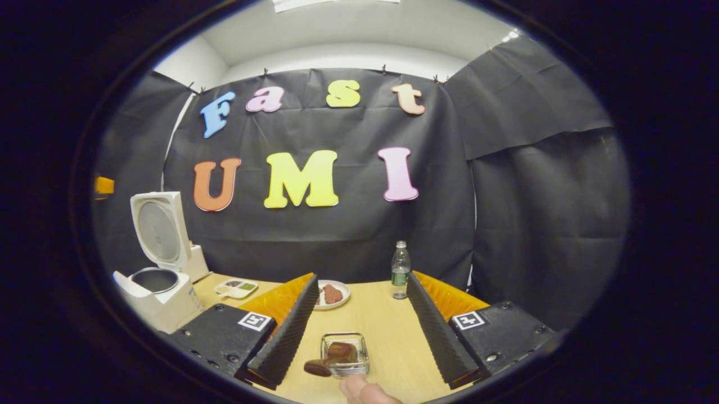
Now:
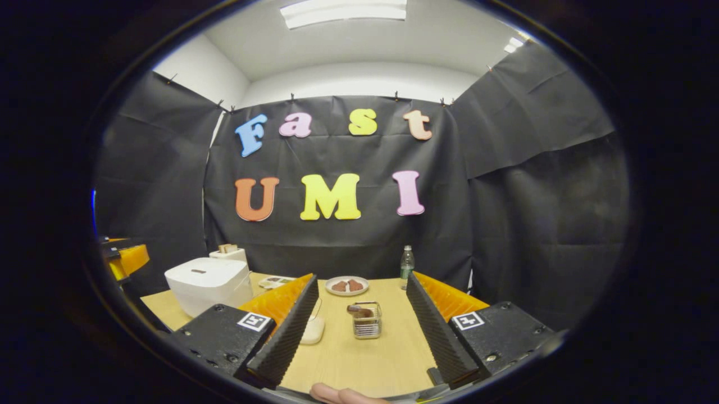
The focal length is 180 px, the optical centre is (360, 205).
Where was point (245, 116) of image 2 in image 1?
[213, 96]
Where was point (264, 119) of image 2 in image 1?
[232, 96]
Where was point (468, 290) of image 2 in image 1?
[467, 289]
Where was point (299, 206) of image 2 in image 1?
[263, 191]
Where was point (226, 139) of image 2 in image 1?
[191, 121]
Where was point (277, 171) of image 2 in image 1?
[240, 151]
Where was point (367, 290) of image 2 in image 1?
[348, 301]
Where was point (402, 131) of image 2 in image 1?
[390, 103]
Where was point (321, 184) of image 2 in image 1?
[290, 163]
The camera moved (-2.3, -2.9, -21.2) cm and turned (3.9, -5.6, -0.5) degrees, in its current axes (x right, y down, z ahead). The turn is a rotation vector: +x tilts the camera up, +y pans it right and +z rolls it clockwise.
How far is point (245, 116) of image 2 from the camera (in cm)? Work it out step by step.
In image 1: (213, 96)
Lens distortion: too large to triangulate
Estimated depth ≈ 99.4 cm
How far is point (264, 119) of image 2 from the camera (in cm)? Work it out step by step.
In image 1: (232, 96)
Lens distortion: too large to triangulate
Estimated depth ≈ 101.6 cm
